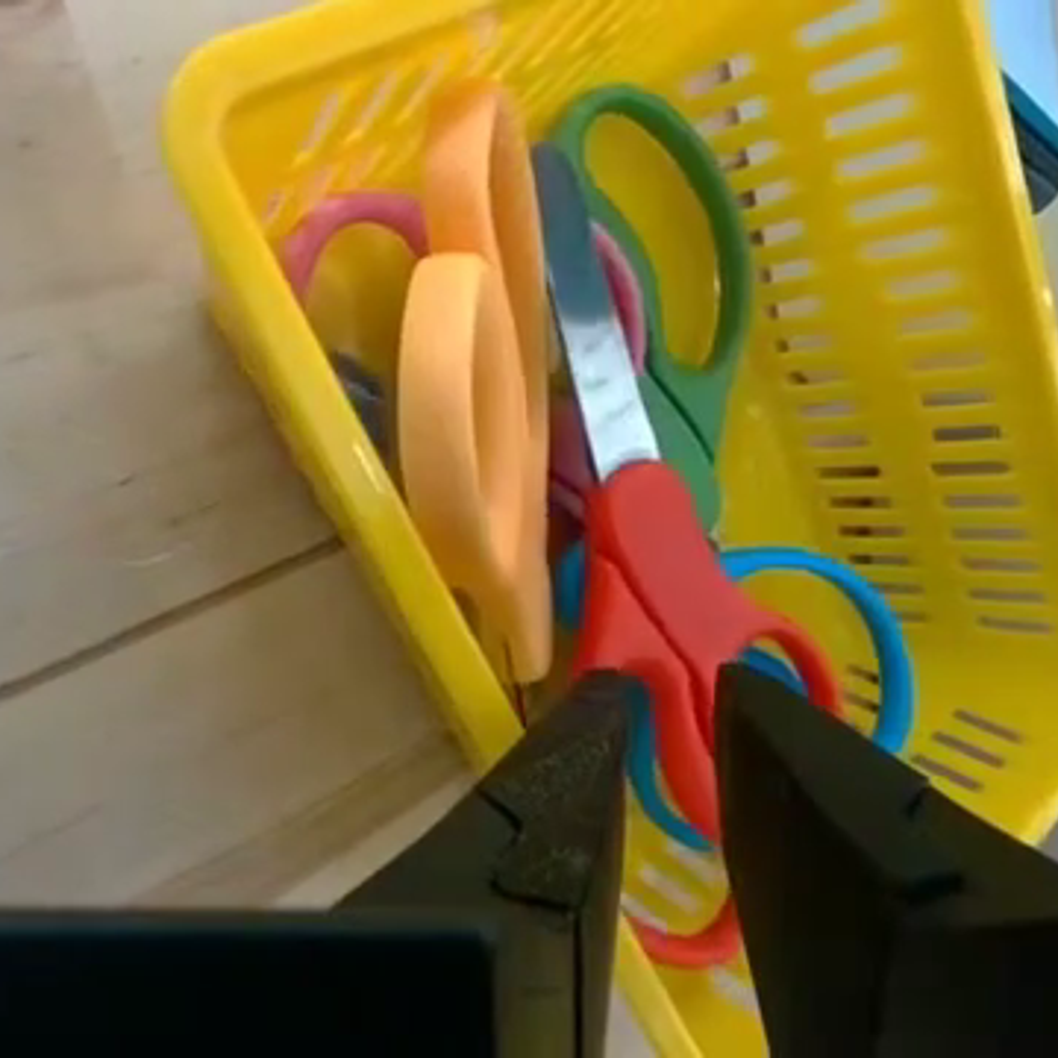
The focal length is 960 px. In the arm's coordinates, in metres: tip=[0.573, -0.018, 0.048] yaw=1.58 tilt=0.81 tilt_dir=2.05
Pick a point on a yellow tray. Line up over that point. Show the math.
Yellow tray: at (924, 383)
Spot straight below the gripper: (399, 655)
Offset right in the image ≈ 0.084 m
Offset up in the image ≈ 0.046 m
Image right, in the arm's axes = (cos(yaw), sin(yaw)) = (cos(1.58), sin(1.58)) = (-0.009, 1.000)
Image up, in the arm's axes = (-sin(yaw), cos(yaw)) = (-1.000, -0.009)
Move = offset right × image right + offset up × image up = 0.084 × (-0.009, 1.000) + 0.046 × (-1.000, -0.009) = (-0.047, 0.084) m
Target = tip + move = (0.573, -0.018) + (-0.047, 0.084) = (0.526, 0.066) m
Length of the move = √((-0.047)² + 0.084²) = 0.096 m
Lined up to begin with (within 0.02 m)? 0.096 ≥ 0.02, so no
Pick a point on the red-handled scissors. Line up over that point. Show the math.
Red-handled scissors: at (645, 589)
Spot straight below the gripper: (399, 655)
Offset right in the image ≈ 0.012 m
Offset up in the image ≈ 0.012 m
Image right, in the arm's axes = (cos(yaw), sin(yaw)) = (cos(1.58), sin(1.58)) = (-0.009, 1.000)
Image up, in the arm's axes = (-sin(yaw), cos(yaw)) = (-1.000, -0.009)
Move = offset right × image right + offset up × image up = 0.012 × (-0.009, 1.000) + 0.012 × (-1.000, -0.009) = (-0.012, 0.012) m
Target = tip + move = (0.573, -0.018) + (-0.012, 0.012) = (0.561, -0.006) m
Length of the move = √((-0.012)² + 0.012²) = 0.017 m
Lined up to begin with (within 0.02 m)? 0.017 < 0.02, so yes
